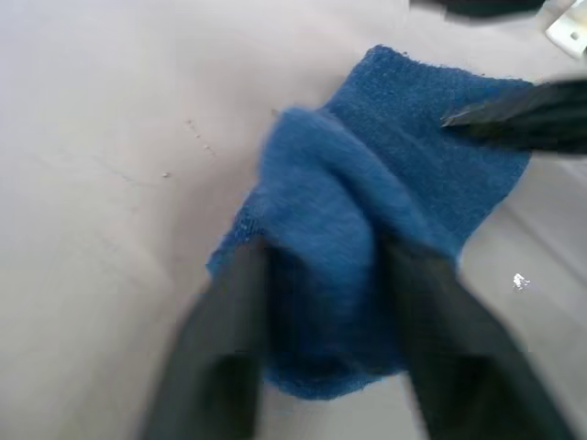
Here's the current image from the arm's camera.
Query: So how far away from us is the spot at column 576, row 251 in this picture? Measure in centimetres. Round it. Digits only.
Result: 16
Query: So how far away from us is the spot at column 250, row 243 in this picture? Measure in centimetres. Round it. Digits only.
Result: 9
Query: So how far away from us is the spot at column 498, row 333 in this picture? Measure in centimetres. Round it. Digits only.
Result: 7
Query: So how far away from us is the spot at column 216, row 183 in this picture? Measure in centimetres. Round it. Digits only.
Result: 12
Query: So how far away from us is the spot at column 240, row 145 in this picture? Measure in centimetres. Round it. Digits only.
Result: 13
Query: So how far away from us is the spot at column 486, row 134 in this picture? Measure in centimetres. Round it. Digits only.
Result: 11
